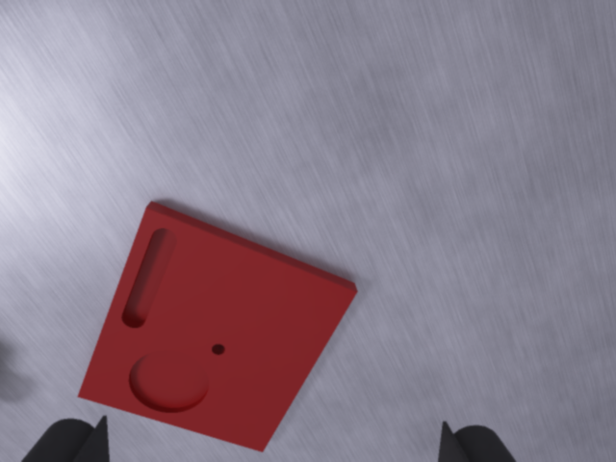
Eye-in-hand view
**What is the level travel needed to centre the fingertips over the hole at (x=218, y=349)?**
Approximately 8.6 cm.

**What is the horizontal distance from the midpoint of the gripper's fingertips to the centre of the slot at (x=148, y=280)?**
Approximately 7.7 cm.

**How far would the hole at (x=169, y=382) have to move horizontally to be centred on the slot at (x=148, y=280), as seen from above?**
Approximately 7.3 cm.

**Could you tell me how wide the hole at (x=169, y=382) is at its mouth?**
Approximately 4.9 cm.

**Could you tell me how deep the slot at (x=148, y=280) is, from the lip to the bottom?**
Approximately 0.7 cm.

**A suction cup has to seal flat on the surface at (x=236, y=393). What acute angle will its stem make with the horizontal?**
Approximately 90°.

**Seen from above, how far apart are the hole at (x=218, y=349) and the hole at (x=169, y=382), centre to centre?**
Approximately 4.0 cm.

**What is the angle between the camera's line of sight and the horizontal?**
Approximately 67°.

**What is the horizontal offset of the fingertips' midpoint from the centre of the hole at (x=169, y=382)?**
Approximately 12.3 cm.

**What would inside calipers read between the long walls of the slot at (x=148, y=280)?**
Approximately 1.4 cm.

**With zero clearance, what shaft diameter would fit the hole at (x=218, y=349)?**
Approximately 0.8 cm.

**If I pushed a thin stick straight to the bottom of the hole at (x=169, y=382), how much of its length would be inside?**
Approximately 0.4 cm.

